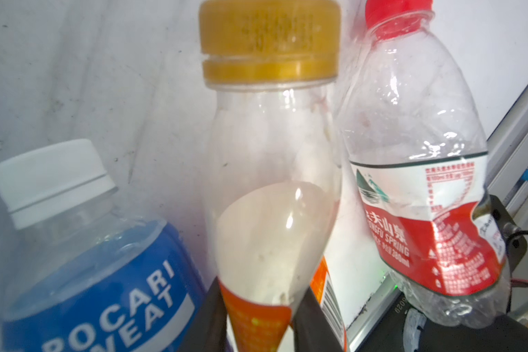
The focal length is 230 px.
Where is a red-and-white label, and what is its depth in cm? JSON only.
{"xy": [442, 247], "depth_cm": 11.2}
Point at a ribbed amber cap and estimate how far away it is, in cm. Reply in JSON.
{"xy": [268, 38], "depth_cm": 5.4}
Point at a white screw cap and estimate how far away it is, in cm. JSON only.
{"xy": [48, 180], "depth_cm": 8.0}
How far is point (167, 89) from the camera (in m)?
0.123
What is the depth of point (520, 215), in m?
0.202
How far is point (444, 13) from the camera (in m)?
0.161
